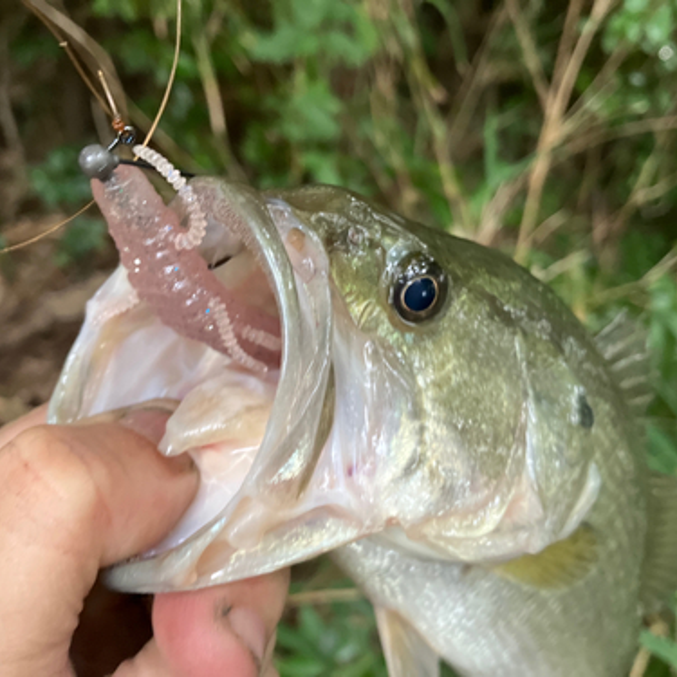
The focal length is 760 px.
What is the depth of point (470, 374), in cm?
16.9
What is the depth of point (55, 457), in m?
0.135
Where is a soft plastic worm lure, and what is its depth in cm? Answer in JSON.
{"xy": [177, 259], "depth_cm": 14.1}
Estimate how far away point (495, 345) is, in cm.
17.5
